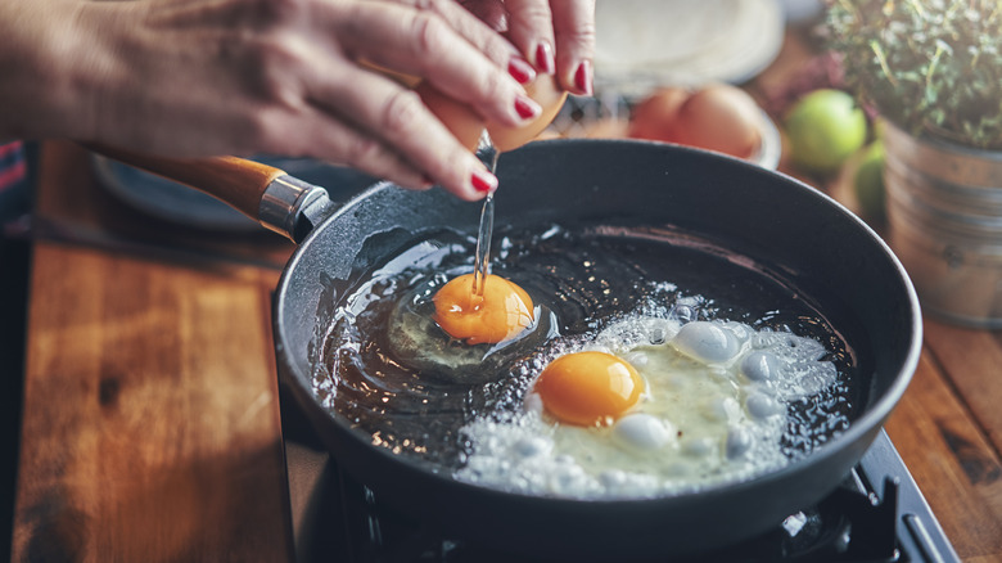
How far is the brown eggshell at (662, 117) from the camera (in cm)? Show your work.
Endpoints: (629, 136), (688, 91)
True size ≈ 4.5 cm
Size in pixels = sqrt((688 - 629)^2 + (136 - 91)^2) = 74 px
Focal length ≈ 1540 px
Distance = focal length * true size / size in pixels = 1540 * 4.5 / 74 = 93.6 cm
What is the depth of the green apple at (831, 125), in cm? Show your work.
Endpoints: (825, 88), (825, 174)
True size ≈ 5.2 cm
Size in pixels = 174 - 88 = 86 px
Distance = focal length * true size / size in pixels = 1540 * 5.2 / 86 = 93.1 cm
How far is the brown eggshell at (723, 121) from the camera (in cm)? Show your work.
Endpoints: (675, 121), (762, 121)
True size ≈ 5.1 cm
Size in pixels = 762 - 675 = 87 px
Distance = focal length * true size / size in pixels = 1540 * 5.1 / 87 = 90.3 cm
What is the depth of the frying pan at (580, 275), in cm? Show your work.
Endpoints: (273, 343), (924, 343)
True size ≈ 29.2 cm
Size in pixels = 924 - 273 = 651 px
Distance = focal length * true size / size in pixels = 1540 * 29.2 / 651 = 69.1 cm
